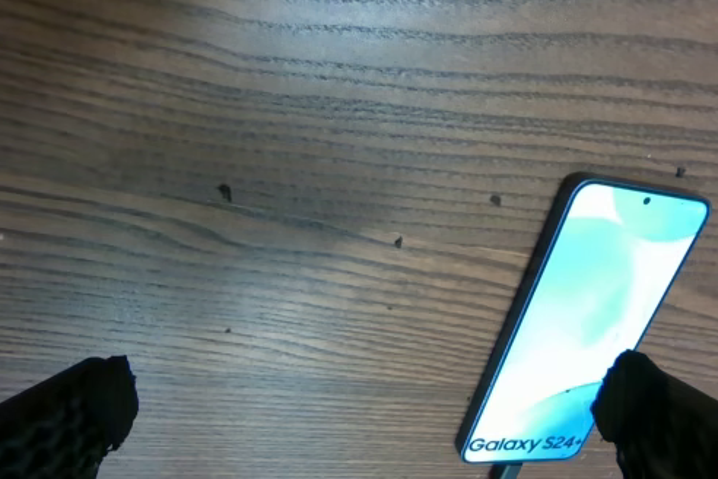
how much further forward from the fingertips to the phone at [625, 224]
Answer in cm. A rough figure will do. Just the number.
11
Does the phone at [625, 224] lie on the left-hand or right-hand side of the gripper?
right
